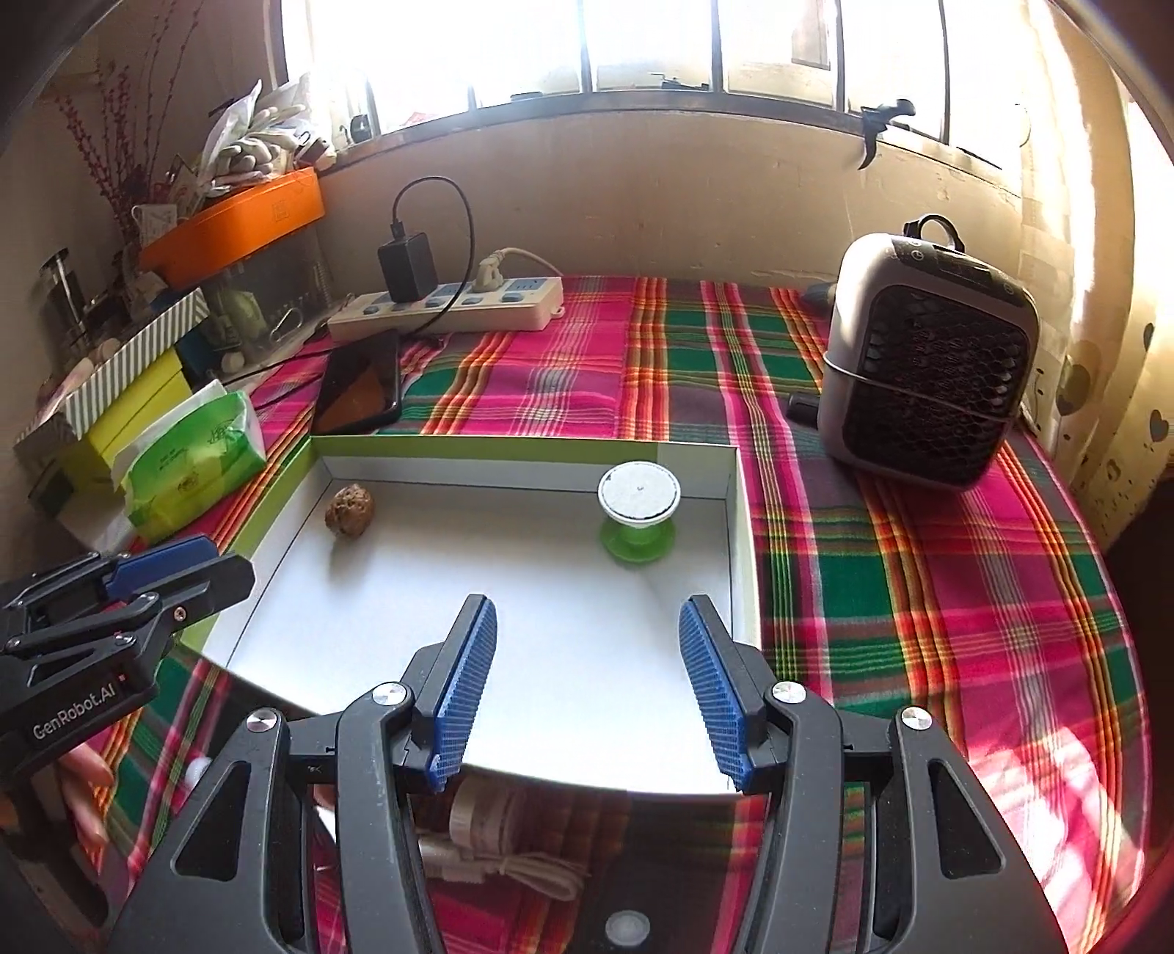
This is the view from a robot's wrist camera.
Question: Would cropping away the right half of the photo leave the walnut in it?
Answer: Yes.

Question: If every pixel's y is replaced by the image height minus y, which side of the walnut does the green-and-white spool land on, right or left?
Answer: Right.

